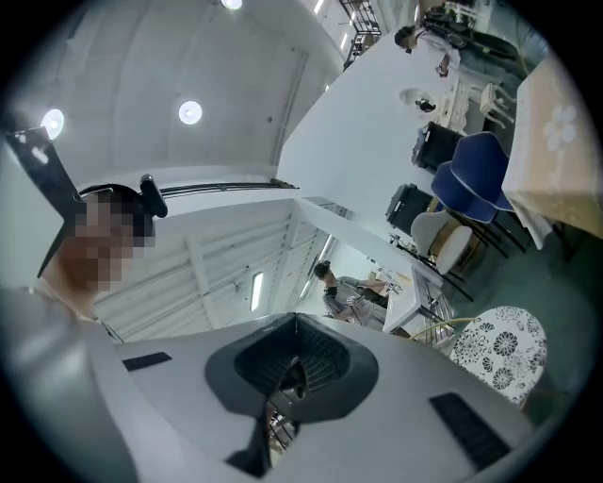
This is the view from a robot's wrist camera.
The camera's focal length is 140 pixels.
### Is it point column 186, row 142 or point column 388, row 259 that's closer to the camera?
point column 388, row 259

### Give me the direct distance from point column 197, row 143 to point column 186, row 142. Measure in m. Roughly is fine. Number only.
0.3

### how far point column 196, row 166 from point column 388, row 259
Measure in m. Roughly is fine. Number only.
4.6

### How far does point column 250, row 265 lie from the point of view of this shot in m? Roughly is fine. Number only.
2.4

